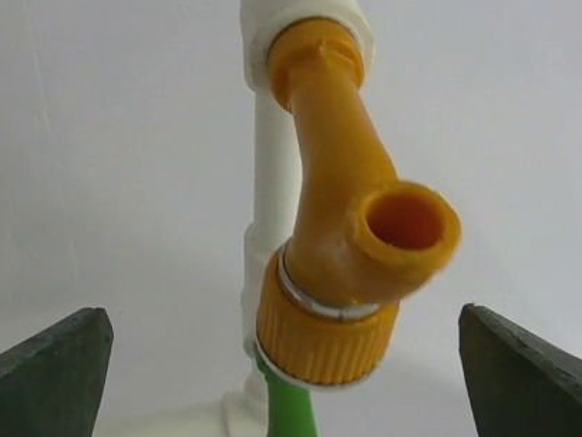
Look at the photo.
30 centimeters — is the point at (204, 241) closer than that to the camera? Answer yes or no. no
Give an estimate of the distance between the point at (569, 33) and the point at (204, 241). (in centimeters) about 40.8 centimeters
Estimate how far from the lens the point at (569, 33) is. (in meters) about 0.606 meters
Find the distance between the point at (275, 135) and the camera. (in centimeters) about 24.1 centimeters
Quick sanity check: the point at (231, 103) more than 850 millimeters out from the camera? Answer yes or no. no
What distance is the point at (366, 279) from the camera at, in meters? about 0.129 meters
